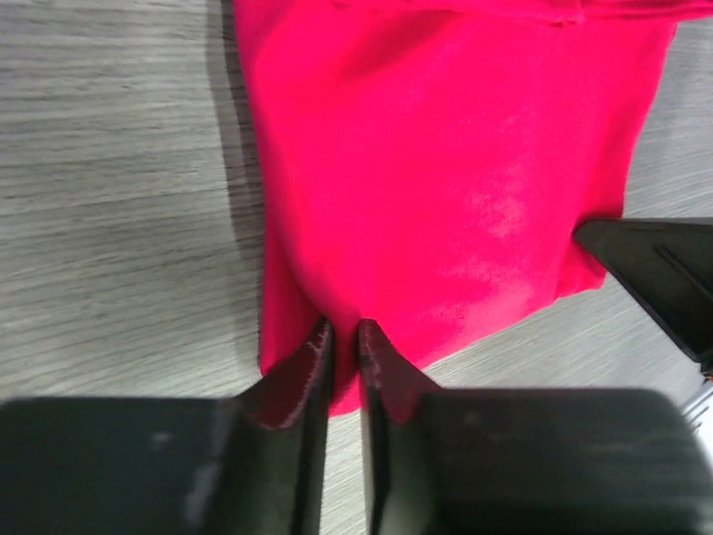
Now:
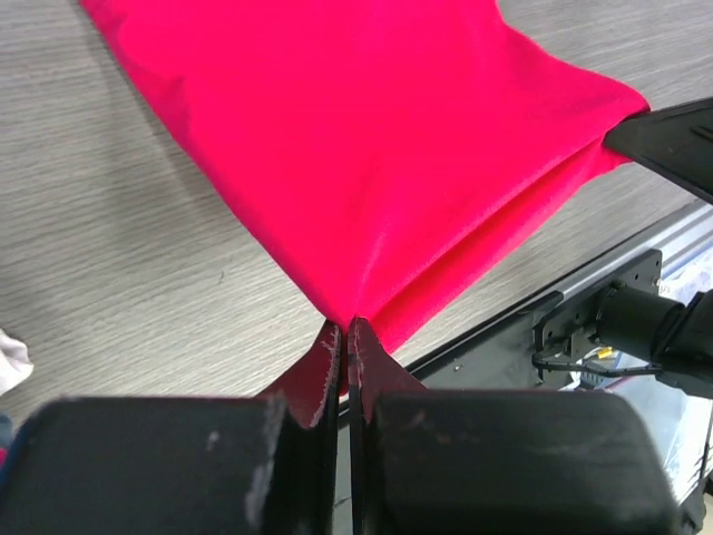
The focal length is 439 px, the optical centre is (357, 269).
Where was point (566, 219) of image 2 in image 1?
hidden
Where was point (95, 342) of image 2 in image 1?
out of view
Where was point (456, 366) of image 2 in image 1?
out of view
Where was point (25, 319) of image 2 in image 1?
out of view
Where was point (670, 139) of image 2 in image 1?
moved
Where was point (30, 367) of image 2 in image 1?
out of view
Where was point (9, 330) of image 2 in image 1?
out of view
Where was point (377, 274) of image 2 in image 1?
moved
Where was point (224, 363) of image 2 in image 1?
out of view
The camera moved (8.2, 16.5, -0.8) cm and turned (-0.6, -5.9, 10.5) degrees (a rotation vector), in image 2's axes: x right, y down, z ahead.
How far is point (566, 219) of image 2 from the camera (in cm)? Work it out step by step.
Match in image 1: hidden, so can't triangulate
Estimated depth ≈ 37.9 cm
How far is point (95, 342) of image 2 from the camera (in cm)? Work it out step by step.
Match in image 1: out of view, so can't triangulate
Estimated depth ≈ 20.7 cm
